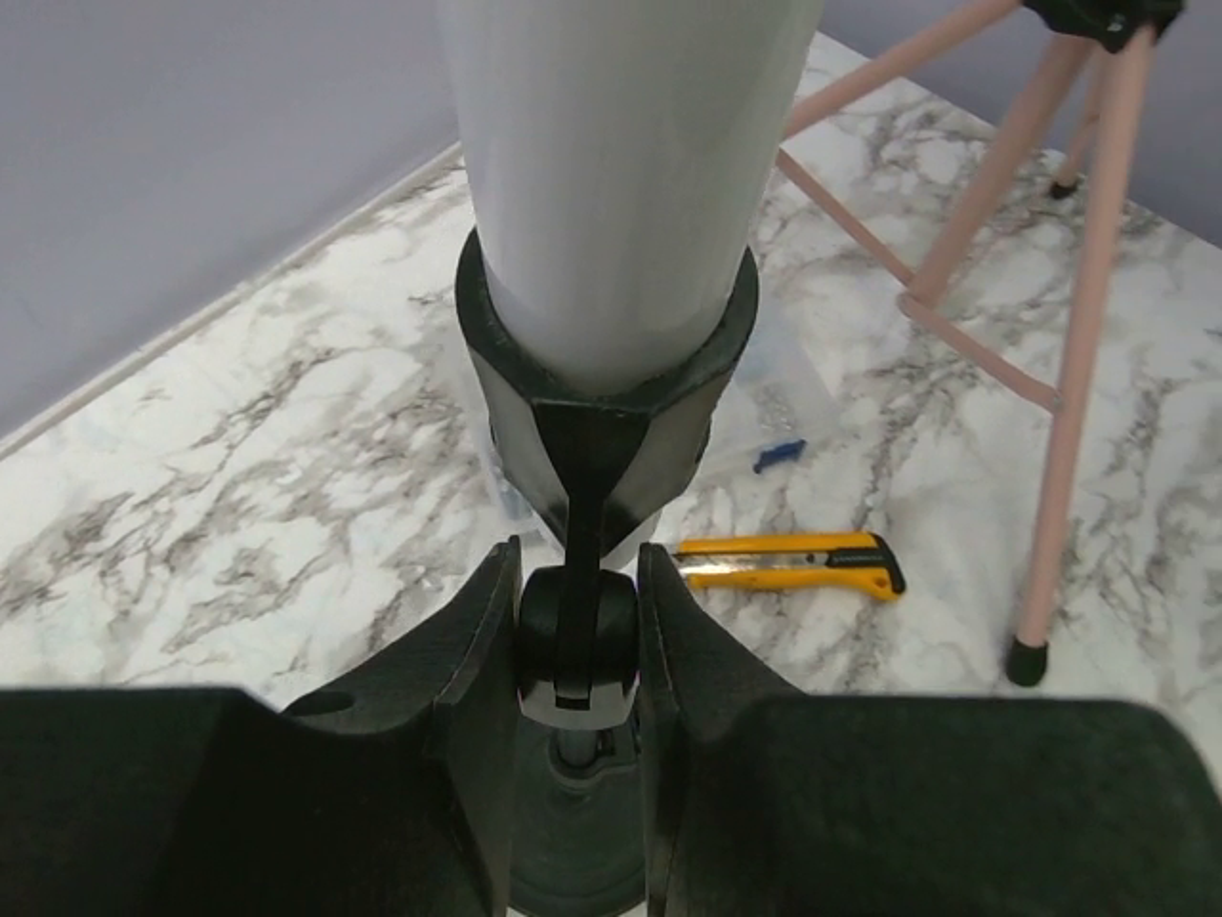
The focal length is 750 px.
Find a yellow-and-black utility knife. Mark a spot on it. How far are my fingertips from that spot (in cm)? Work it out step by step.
Where the fingertips would meet: at (583, 563), depth ≈ 14.9 cm
Yellow-and-black utility knife: at (825, 558), depth ≈ 41.7 cm
Ahead = object depth - fingertip depth = 41.7 - 14.9 = 26.8 cm
Right of the fingertips ≈ 12.3 cm
Down from the fingertips ≈ 3.2 cm
Total distance = √(ahead² + right² + down²) = √(26.8² + 12.3² + 3.2²) = 29.7 cm
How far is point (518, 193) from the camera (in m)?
0.082
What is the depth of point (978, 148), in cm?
61.1
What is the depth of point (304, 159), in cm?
49.4
